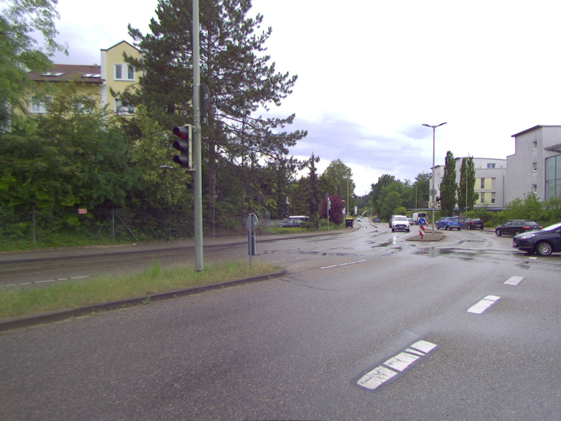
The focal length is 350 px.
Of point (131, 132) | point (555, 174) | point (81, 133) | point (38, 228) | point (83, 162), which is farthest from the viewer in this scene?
point (555, 174)

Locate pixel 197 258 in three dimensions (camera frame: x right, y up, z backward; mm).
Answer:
(-1733, -946, -7212)

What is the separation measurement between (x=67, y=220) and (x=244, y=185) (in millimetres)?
10376

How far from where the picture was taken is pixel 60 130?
15724 millimetres

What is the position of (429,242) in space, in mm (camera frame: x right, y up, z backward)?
(8598, -1781, -19756)

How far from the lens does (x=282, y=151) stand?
19843mm

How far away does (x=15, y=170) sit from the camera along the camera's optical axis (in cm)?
1334

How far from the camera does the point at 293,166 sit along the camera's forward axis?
20.9 meters

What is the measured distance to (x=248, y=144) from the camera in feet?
67.0

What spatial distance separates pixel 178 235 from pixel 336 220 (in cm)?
2406

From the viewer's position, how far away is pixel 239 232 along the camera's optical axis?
2297 centimetres

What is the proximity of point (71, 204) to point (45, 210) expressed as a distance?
3.24 ft

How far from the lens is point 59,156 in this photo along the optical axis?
1454cm

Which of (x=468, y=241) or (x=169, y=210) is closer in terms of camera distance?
(x=169, y=210)

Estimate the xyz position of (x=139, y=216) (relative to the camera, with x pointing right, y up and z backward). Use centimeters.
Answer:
(-723, -31, -1789)

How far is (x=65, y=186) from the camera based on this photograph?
50.1 feet

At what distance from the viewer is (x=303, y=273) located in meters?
8.65

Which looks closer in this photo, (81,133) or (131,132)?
(81,133)

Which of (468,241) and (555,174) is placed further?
(555,174)

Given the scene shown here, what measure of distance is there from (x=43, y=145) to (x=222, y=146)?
813 cm

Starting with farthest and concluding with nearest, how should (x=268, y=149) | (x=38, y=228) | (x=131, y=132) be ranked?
1. (x=131, y=132)
2. (x=268, y=149)
3. (x=38, y=228)

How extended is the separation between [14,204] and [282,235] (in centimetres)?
1693

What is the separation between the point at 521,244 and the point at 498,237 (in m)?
13.0
